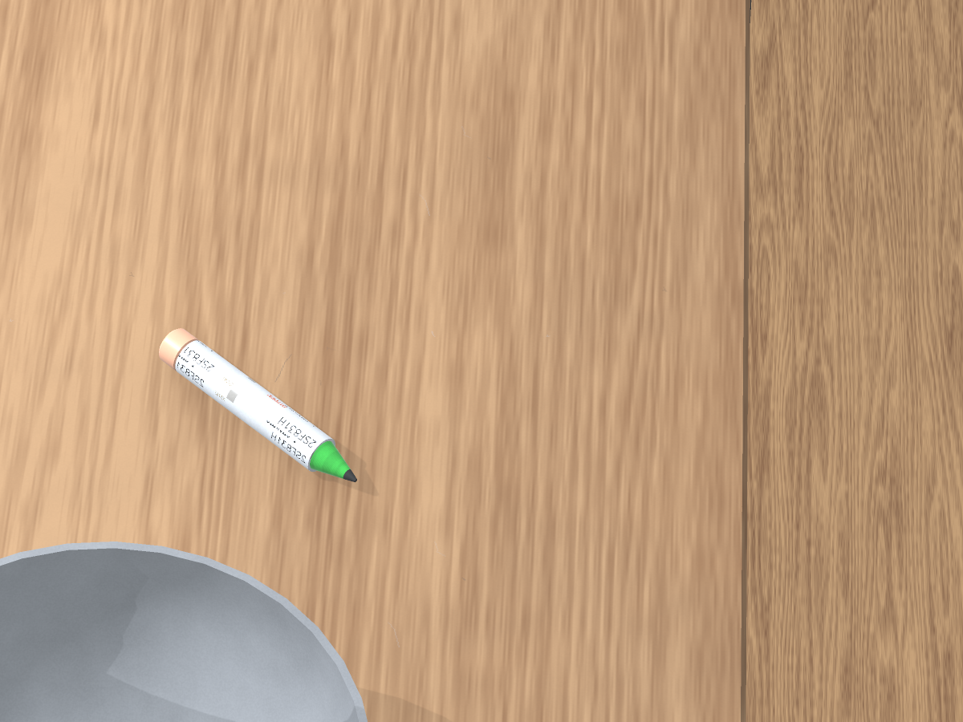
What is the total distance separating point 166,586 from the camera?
148.0cm

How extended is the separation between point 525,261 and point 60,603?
0.865 ft

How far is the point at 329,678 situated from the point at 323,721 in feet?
0.058

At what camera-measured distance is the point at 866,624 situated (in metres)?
2.436

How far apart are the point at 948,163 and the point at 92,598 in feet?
4.200

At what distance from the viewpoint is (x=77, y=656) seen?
4.894ft

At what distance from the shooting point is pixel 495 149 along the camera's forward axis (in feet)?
5.508

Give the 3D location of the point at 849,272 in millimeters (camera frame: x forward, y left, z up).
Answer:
(2609, -234, 56)

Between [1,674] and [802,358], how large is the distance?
1.148m

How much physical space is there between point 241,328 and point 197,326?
0.018m

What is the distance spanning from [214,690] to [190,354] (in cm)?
16.3

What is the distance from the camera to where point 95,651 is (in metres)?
1.492

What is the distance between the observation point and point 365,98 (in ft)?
5.570

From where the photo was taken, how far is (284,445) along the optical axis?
157.1 cm

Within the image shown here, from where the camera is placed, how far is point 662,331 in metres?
1.617

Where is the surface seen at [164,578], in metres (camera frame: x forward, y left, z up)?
(1.479, 0.114, -0.079)

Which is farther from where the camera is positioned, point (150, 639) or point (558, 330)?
point (558, 330)

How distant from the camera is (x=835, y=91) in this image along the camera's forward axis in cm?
270.8

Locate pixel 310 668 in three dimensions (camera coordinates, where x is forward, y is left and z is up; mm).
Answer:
(1458, 61, -109)

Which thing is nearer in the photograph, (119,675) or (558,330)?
(119,675)
